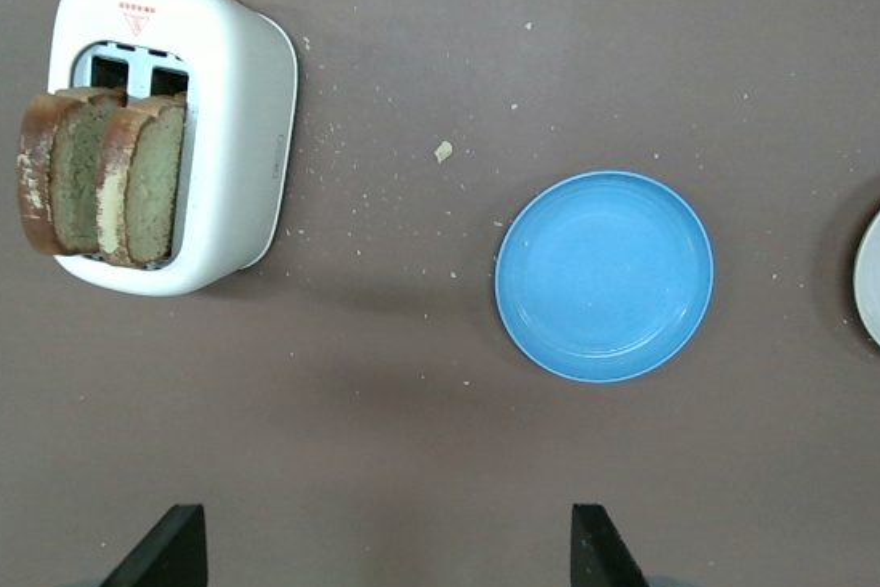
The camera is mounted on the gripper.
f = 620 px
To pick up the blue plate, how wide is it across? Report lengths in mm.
My estimate is 198 millimeters.
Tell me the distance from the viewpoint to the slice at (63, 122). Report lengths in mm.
I'd estimate 362 millimeters.
